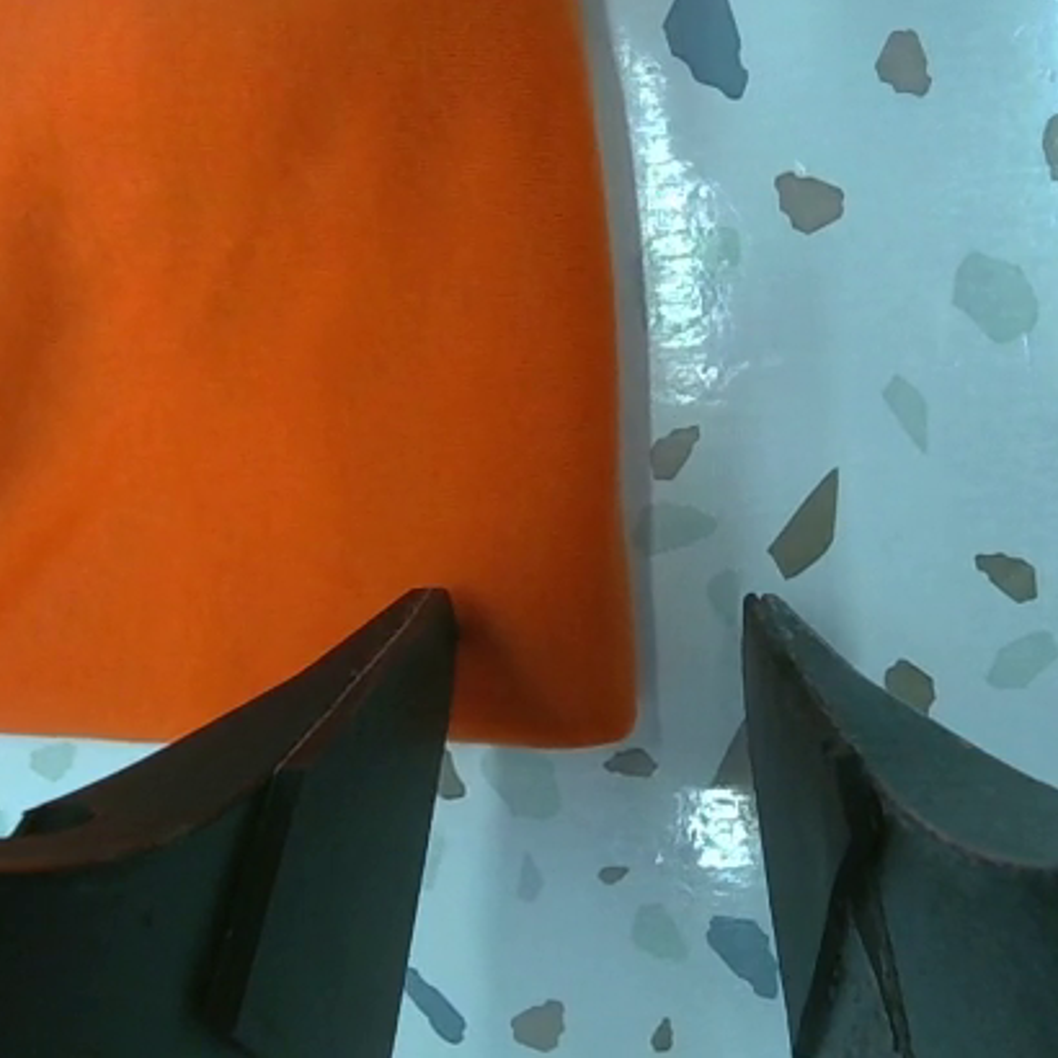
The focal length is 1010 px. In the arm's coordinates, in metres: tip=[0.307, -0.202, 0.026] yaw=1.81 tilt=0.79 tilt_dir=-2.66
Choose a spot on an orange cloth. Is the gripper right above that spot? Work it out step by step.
Orange cloth: pixel (212, 347)
Where the gripper would land: (618, 593)
Gap right in the picture ≈ -0.066 m
Gap up in the picture ≈ 0.039 m
Picture right, in the arm's axes = (cos(yaw), sin(yaw)) = (cos(1.81), sin(1.81)) = (-0.237, 0.972)
Picture up, in the arm's axes = (-sin(yaw), cos(yaw)) = (-0.972, -0.237)
Move = gap right × picture right + gap up × picture up = -0.066 × (-0.237, 0.972) + 0.039 × (-0.972, -0.237) = (-0.022, -0.073) m
Target = tip + move = (0.307, -0.202) + (-0.022, -0.073) = (0.285, -0.275) m
Length of the move = √((-0.022)² + (-0.073)²) = 0.076 m
Lined up (within 0.02 m)? 0.076 ≥ 0.02, so no
